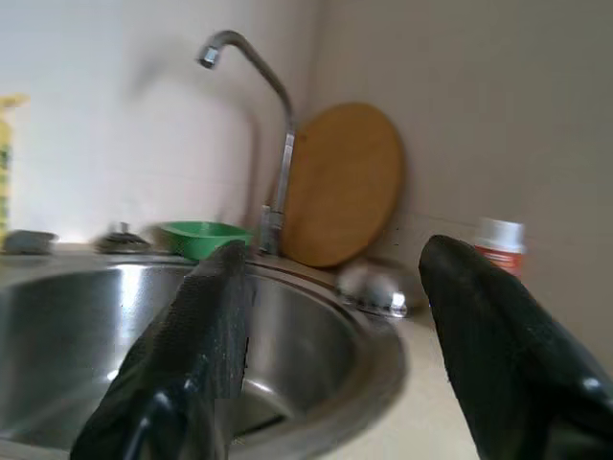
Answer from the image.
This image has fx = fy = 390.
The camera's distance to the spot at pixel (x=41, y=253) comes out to 20.4 inches.
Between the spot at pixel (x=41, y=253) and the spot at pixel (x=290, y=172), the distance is 16.4 inches.
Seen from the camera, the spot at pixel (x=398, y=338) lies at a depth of 15.2 inches.
